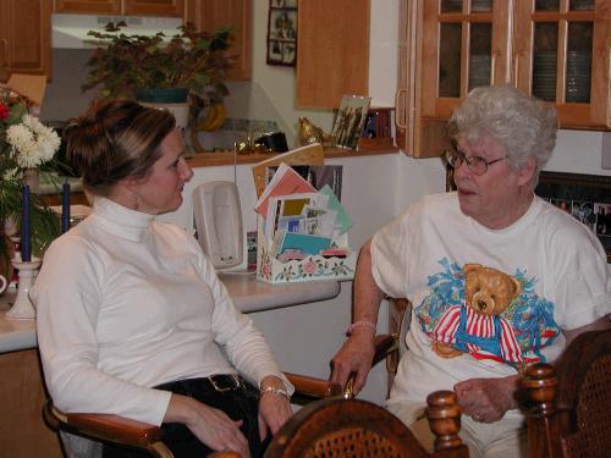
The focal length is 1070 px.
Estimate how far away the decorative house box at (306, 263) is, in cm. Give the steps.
Opposite edges: (257, 258), (356, 256)
Physical size ≈ 26.1 cm
Size in the image = sqrt((356 - 257)^2 + (258 - 256)^2) = 99 px
Depth = focal length * physical size / size in the image = 1070 * 26.1 / 99 = 282.1 cm
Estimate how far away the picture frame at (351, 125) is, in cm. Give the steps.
Opposite edges: (357, 95), (343, 149)
Physical size ≈ 16.7 cm
Size in the image = sqrt((357 - 343)^2 + (149 - 95)^2) = 56 px
Depth = focal length * physical size / size in the image = 1070 * 16.7 / 56 = 319.1 cm
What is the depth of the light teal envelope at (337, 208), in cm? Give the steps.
Opposite edges: (326, 184), (346, 233)
Physical size ≈ 14.2 cm
Size in the image = sqrt((346 - 326)^2 + (233 - 184)^2) = 53 px
Depth = focal length * physical size / size in the image = 1070 * 14.2 / 53 = 286.7 cm
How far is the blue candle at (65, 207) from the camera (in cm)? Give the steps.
Opposite edges: (65, 181), (65, 232)
Physical size ≈ 11.5 cm
Size in the image = 232 - 181 = 51 px
Depth = focal length * physical size / size in the image = 1070 * 11.5 / 51 = 241.3 cm
